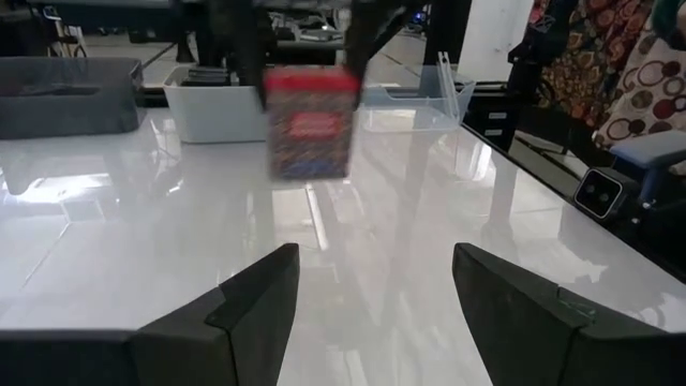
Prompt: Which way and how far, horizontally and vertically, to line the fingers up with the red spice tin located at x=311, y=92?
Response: Left by 3.5 centimeters, up by 4.1 centimeters.

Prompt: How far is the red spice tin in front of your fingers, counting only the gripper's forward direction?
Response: 15.5 centimeters.

